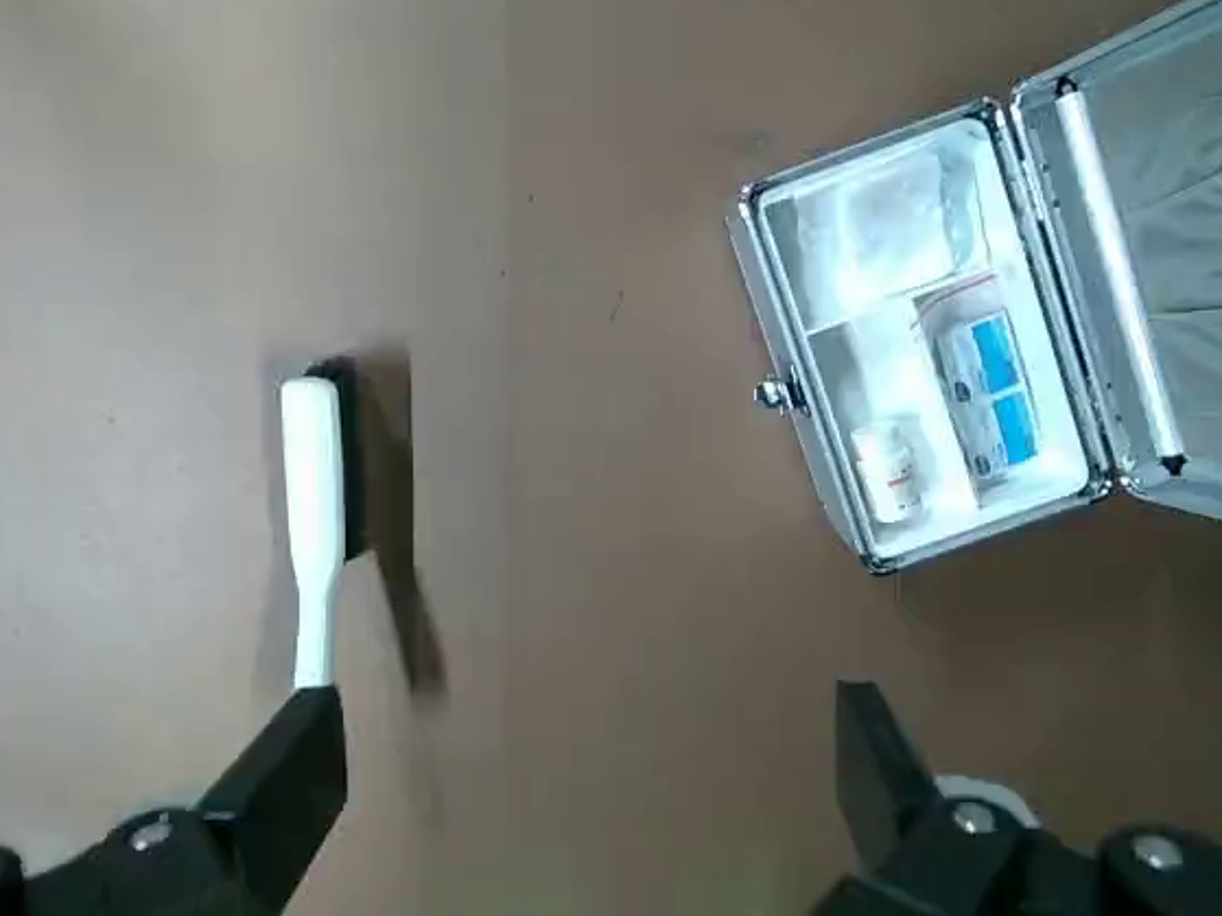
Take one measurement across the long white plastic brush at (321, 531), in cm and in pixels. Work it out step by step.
Real size ≈ 4.0 cm
Opposite edges: (289, 533), (344, 530)
Size in pixels = √((344 − 289)² + (533 − 530)²) = 55 px
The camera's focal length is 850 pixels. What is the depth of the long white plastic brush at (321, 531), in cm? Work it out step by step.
Distance from the camera = focal length × real size / size in pixels = 850 × 4.0 / 55 = 61.8 cm
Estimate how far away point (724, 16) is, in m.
0.587
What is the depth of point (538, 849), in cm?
66.4
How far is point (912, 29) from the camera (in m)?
0.588
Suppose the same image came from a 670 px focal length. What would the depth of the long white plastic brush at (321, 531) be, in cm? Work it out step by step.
Distance from the camera = focal length × real size / size in pixels = 670 × 4.0 / 55 = 48.7 cm
